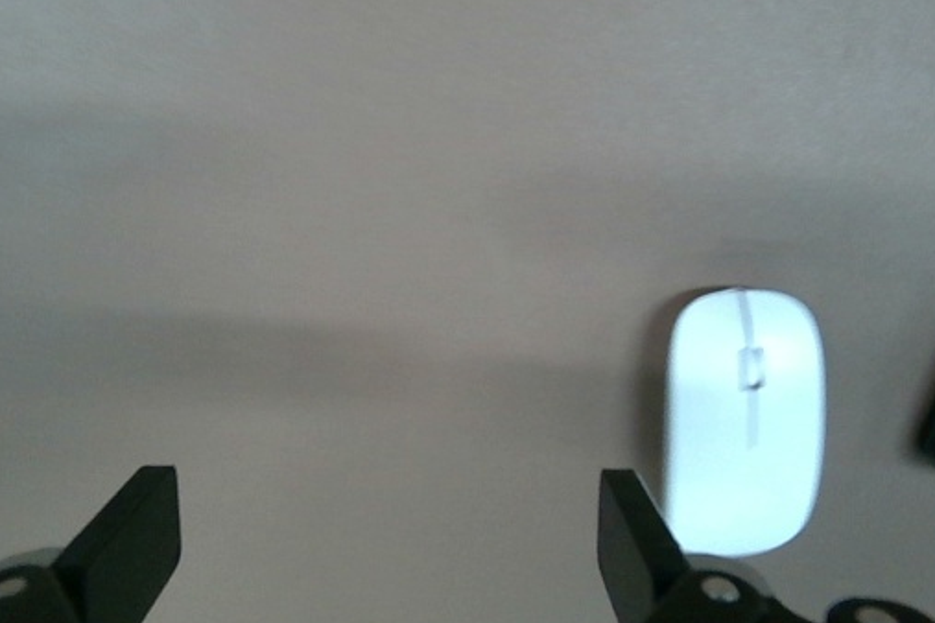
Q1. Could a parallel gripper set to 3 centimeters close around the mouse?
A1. No.

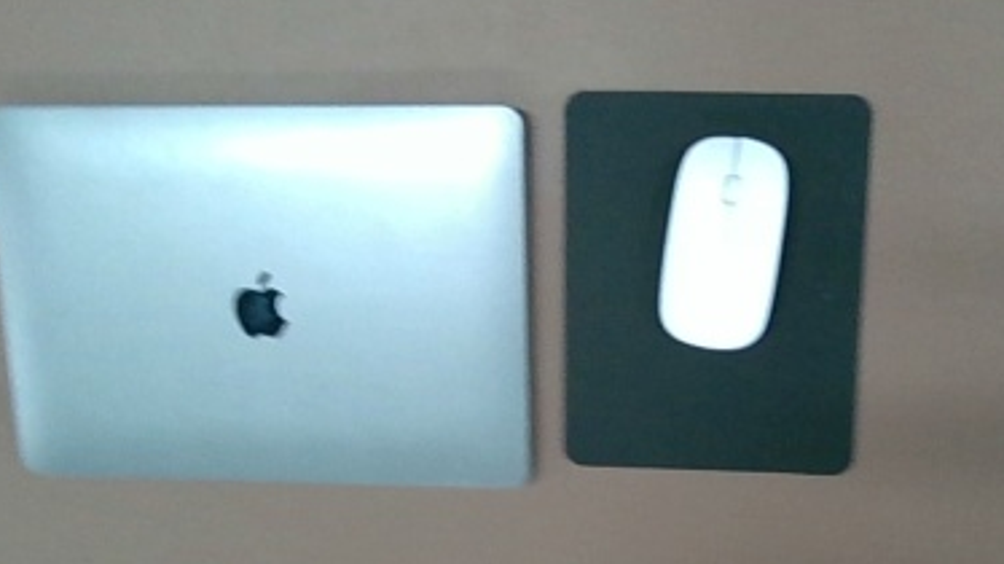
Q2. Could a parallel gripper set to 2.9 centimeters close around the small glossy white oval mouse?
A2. No.

